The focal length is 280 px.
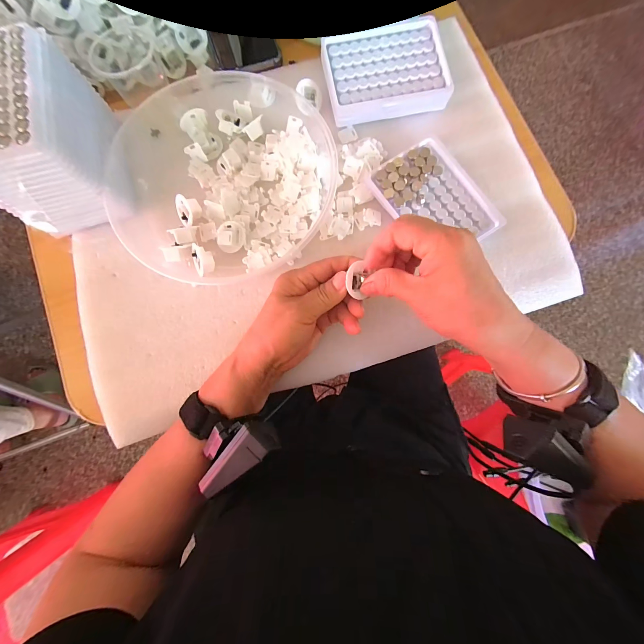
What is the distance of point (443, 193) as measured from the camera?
30.4cm

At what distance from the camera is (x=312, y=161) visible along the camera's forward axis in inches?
12.10

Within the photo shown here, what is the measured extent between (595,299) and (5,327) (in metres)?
2.143

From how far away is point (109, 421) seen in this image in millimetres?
276

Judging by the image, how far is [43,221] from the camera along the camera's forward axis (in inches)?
9.12

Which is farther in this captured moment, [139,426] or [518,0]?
[518,0]

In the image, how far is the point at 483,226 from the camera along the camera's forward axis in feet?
0.973

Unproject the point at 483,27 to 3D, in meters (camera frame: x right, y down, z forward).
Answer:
(0.729, -1.328, 1.252)

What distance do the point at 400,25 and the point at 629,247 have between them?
1313mm

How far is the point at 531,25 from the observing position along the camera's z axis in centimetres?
122.9

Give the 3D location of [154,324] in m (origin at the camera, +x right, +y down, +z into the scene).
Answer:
(-0.177, 0.003, 0.292)

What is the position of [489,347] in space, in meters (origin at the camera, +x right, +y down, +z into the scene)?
(0.116, 0.017, 0.193)

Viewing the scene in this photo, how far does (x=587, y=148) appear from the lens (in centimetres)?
112.2

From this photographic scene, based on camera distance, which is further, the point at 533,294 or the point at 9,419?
the point at 9,419

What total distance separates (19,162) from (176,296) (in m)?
0.155

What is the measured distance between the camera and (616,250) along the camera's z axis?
105.4 centimetres

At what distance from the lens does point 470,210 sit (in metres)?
0.300

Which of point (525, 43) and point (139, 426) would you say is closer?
point (139, 426)

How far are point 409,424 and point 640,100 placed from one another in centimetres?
179.1

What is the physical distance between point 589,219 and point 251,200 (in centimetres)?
137.7

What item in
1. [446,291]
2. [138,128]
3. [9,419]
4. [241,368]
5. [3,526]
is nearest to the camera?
[446,291]

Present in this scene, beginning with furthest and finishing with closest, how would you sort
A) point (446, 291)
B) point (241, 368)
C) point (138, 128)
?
point (138, 128) > point (241, 368) > point (446, 291)

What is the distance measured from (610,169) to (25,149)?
1727mm
